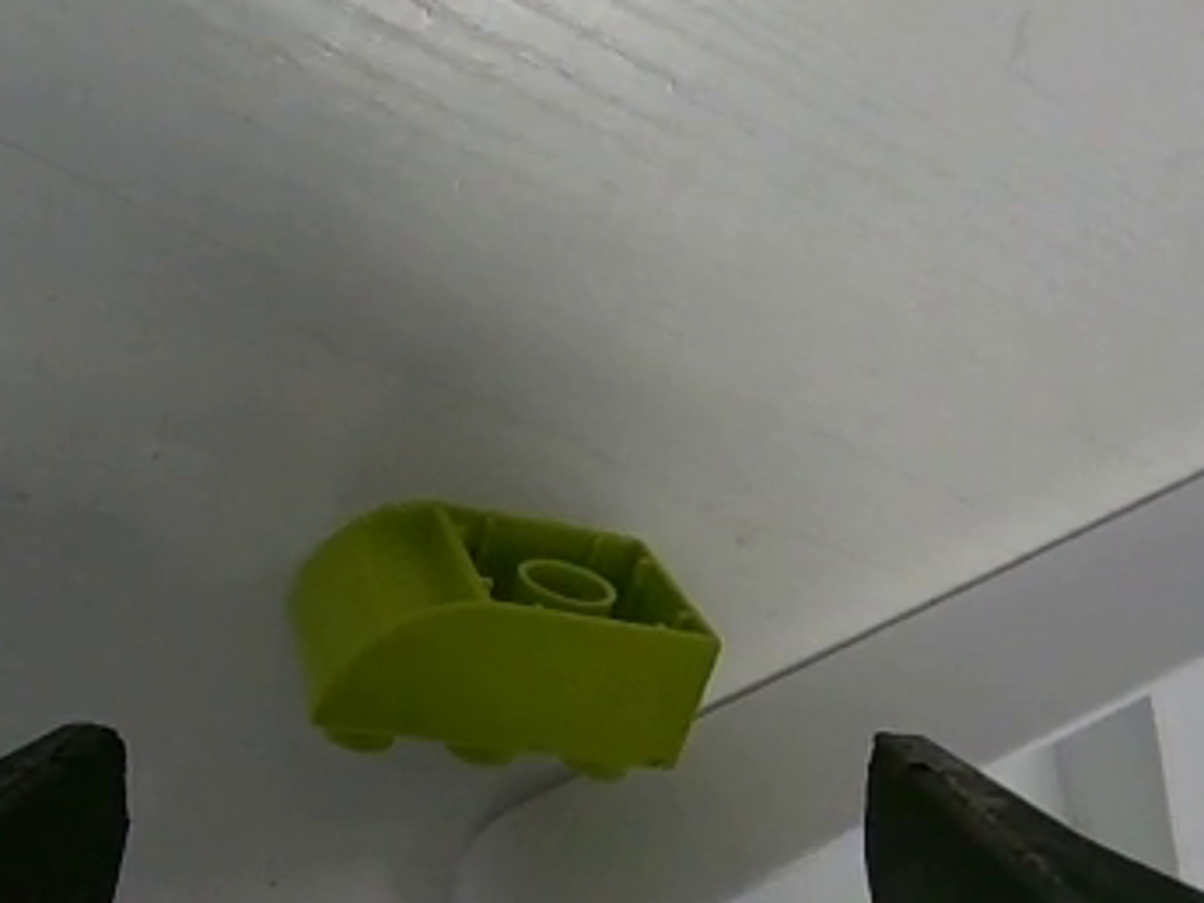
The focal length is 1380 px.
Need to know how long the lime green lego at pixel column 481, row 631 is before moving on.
close to 54 millimetres
